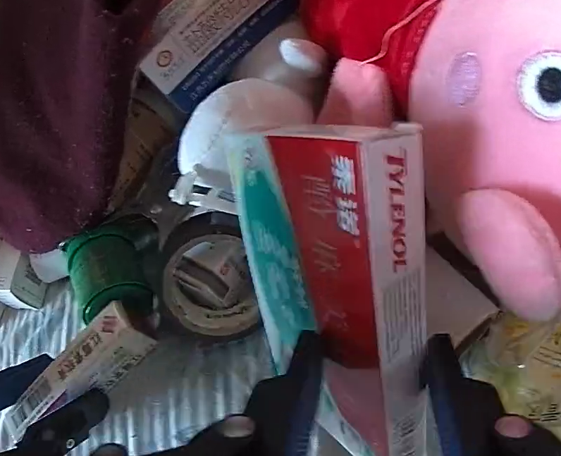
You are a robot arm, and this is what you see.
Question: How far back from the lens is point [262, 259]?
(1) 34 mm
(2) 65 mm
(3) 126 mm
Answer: 3

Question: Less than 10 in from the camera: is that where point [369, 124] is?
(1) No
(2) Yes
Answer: 2

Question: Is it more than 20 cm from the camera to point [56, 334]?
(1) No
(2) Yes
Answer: 2

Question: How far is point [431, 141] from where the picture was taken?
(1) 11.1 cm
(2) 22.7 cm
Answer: 1

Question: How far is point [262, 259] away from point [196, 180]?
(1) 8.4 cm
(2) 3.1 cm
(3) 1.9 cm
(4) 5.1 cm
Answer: 4

